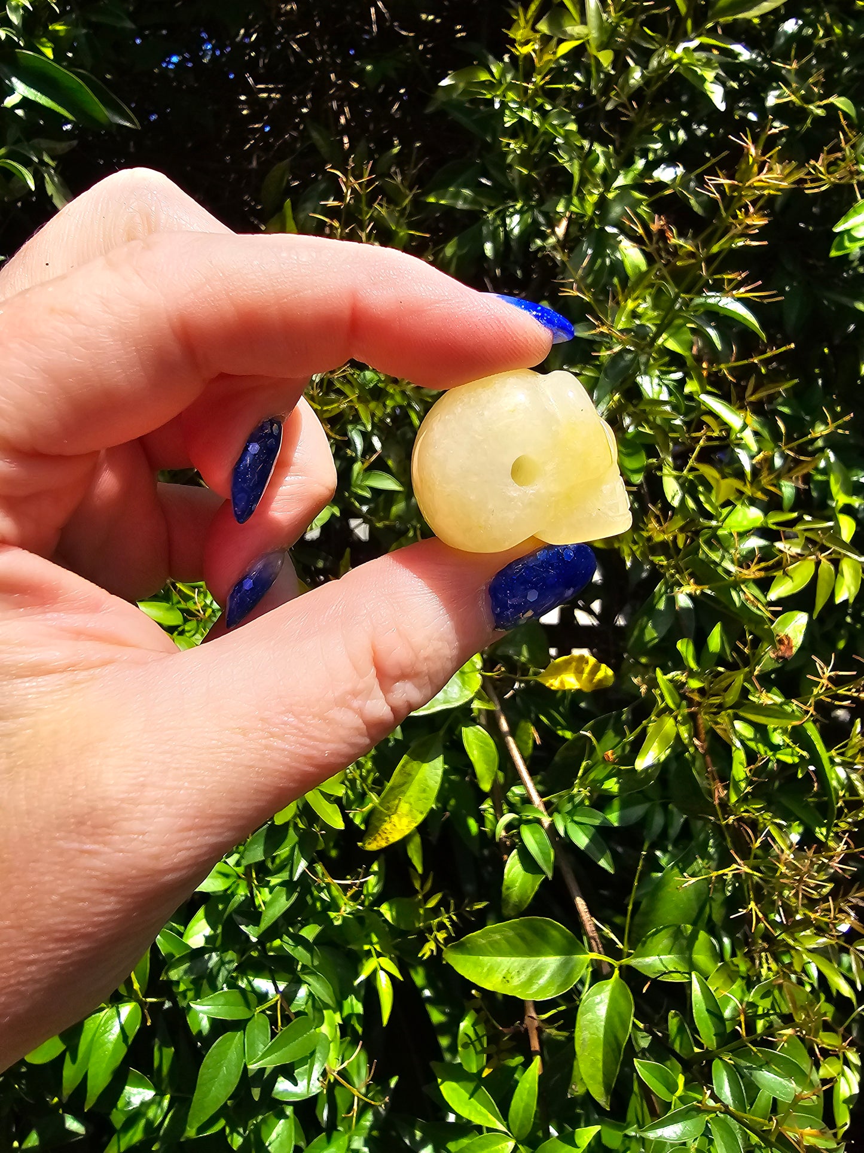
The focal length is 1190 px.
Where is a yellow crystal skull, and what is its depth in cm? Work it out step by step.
Pixel: (518, 464)
Edge pixels: (414, 455), (619, 473)
Span in pixels = √((619 − 414)² + (473 − 455)²) = 206 px
Real span ≈ 3.3 cm
Depth = focal length × real span ÷ span in pixels = 1190 × 3.3 ÷ 206 = 19.1 cm
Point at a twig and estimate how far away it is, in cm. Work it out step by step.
Pixel: (547, 827)
Edge pixels: (485, 677), (610, 972)
Span in pixels = √((610 − 485)² + (972 − 677)²) = 320 px
Real span ≈ 6.5 cm
Depth = focal length × real span ÷ span in pixels = 1190 × 6.5 ÷ 320 = 24.2 cm
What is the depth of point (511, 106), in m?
0.247
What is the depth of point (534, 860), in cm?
23.9
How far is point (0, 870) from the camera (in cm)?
16.8
